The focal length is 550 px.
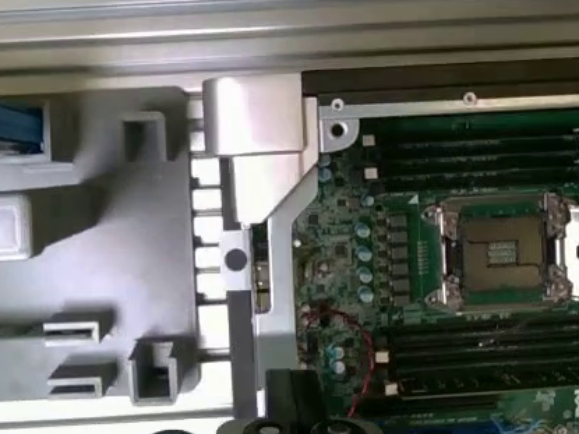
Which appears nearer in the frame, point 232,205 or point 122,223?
point 232,205

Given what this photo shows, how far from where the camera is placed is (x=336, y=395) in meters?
0.371

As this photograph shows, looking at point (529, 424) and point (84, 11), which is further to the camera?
point (529, 424)

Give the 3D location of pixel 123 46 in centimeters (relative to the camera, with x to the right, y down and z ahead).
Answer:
(-11.2, -11.5, 35.7)

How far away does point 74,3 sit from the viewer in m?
0.352

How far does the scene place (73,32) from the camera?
35.4 centimetres

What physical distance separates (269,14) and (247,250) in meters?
0.209

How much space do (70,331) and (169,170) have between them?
121 millimetres

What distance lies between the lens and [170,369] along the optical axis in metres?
0.335

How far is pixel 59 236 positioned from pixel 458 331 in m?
0.254

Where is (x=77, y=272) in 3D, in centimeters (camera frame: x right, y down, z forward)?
(-14.2, 3.7, 36.2)

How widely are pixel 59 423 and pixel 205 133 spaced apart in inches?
10.78

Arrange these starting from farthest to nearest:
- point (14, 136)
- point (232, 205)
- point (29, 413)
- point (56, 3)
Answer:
point (29, 413), point (56, 3), point (14, 136), point (232, 205)

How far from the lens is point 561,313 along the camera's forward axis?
1.250ft

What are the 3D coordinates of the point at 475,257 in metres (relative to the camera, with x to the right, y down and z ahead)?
(0.121, 0.026, 0.370)

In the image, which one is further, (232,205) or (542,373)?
(542,373)

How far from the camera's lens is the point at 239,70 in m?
0.366

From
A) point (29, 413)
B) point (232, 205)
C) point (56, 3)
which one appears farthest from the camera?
point (29, 413)

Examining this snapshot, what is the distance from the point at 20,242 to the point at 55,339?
141mm

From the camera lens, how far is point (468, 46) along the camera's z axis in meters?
0.379

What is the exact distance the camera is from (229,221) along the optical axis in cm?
22.7

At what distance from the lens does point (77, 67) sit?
35.6 centimetres

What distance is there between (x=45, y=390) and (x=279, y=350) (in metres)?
0.225
